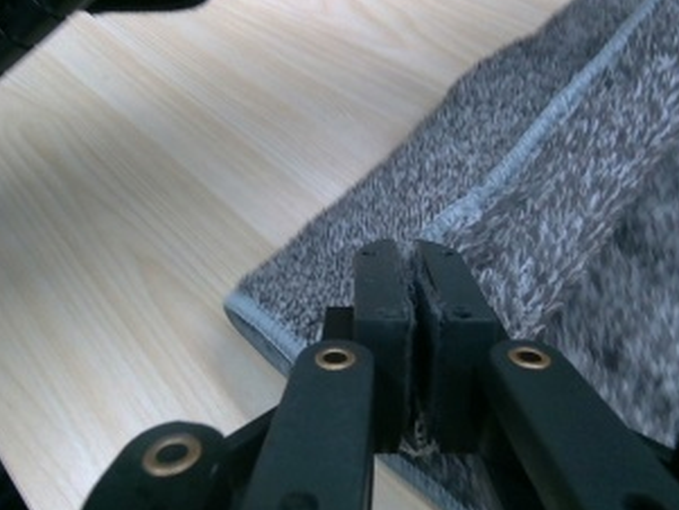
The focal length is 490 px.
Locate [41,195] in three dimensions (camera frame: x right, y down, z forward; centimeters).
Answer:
(-12.5, -2.5, 21.1)

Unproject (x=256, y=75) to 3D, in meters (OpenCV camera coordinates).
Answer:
(-0.042, -0.091, 0.250)

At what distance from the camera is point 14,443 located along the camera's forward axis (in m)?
0.153

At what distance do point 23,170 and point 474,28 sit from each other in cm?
23.5

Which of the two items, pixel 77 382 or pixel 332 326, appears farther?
pixel 77 382

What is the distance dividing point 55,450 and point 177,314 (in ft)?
0.174

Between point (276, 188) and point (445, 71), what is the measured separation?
4.35 inches

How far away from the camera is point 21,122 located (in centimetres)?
23.8

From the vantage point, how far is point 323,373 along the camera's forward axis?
68 mm

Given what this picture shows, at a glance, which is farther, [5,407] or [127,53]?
[127,53]

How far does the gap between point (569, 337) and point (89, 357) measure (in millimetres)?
160

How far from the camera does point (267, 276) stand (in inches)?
6.79

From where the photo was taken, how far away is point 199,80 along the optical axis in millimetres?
250

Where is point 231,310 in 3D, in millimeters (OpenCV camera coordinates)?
(-35, 18, 164)

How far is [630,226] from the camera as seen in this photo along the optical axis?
178 mm

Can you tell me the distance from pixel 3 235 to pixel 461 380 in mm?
198

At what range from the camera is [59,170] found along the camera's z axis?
219 mm

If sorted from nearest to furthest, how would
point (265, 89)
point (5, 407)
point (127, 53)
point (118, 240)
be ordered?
1. point (5, 407)
2. point (118, 240)
3. point (265, 89)
4. point (127, 53)

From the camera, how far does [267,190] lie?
0.206 meters

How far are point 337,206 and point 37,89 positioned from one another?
0.578ft

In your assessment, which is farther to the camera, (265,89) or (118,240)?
(265,89)

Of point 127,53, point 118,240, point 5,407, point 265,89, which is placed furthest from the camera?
point 127,53

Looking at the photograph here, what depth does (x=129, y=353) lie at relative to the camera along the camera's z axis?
16.8 cm
